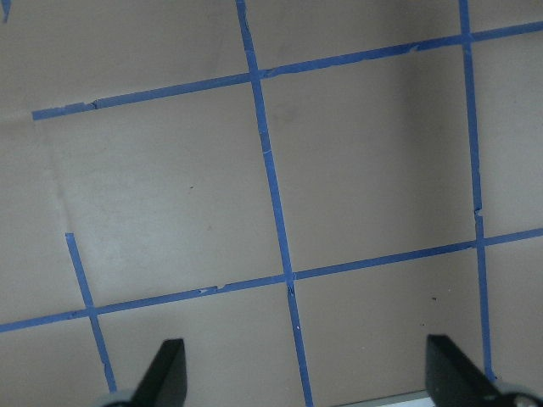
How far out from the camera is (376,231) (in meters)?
0.48

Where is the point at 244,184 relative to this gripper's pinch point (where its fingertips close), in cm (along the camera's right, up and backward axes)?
(-4.5, 8.0, -29.9)

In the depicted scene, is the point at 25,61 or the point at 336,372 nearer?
the point at 25,61

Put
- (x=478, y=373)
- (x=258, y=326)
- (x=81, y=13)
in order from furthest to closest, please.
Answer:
(x=258, y=326) > (x=81, y=13) > (x=478, y=373)

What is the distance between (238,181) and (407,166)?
0.20 metres

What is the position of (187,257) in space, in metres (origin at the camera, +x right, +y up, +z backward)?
(-0.103, -0.065, -0.475)

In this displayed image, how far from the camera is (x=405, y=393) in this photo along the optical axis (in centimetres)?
52.4

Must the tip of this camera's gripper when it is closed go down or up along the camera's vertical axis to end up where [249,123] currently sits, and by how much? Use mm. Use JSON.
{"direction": "up", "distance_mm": 148}

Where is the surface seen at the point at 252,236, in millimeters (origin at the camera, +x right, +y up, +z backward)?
(-25, -39, -473)

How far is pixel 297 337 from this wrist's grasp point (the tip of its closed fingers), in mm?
361

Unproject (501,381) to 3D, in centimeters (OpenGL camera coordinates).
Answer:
(30.5, -23.8, -52.5)

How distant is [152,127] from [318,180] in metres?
0.20

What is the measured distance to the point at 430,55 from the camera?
1.433 feet

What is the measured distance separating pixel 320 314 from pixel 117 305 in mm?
251

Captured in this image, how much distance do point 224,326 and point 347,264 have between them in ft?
0.57

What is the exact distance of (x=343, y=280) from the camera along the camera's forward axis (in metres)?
0.49

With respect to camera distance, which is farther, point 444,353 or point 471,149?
point 471,149

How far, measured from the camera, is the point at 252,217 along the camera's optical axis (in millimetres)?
468

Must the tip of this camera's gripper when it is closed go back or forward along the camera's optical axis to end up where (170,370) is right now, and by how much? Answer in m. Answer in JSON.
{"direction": "back", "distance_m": 0.034}

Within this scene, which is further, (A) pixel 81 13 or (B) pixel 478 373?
(A) pixel 81 13

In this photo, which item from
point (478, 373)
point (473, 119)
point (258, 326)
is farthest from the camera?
point (258, 326)

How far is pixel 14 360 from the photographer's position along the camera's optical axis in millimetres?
495

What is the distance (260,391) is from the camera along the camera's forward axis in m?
0.52

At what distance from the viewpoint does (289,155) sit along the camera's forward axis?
0.45 meters

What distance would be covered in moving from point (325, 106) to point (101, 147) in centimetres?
25.7

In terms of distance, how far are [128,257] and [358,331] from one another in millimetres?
300

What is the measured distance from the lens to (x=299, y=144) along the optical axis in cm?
45.2
